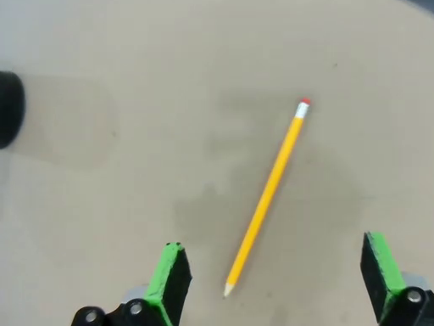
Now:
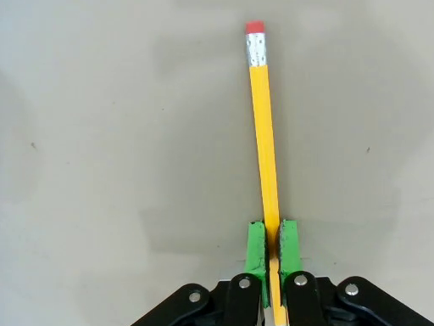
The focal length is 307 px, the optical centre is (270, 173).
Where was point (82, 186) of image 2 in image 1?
[139, 165]
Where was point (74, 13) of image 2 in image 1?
[161, 67]
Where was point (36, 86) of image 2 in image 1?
[127, 100]
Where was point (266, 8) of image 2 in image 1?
[259, 82]
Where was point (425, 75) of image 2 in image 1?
[341, 121]
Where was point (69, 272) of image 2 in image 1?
[104, 232]
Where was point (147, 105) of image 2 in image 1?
[192, 123]
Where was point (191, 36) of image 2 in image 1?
[221, 91]
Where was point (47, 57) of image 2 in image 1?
[139, 86]
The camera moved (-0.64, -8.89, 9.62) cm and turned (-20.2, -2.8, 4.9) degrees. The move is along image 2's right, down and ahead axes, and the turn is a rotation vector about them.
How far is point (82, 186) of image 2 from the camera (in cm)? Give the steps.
Match in image 1: (139, 165)
Lens distortion: too large to triangulate
Depth ~ 13.6 cm
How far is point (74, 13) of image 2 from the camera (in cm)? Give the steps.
Match in image 1: (161, 67)
Lens distortion: too large to triangulate
Depth ~ 10.0 cm
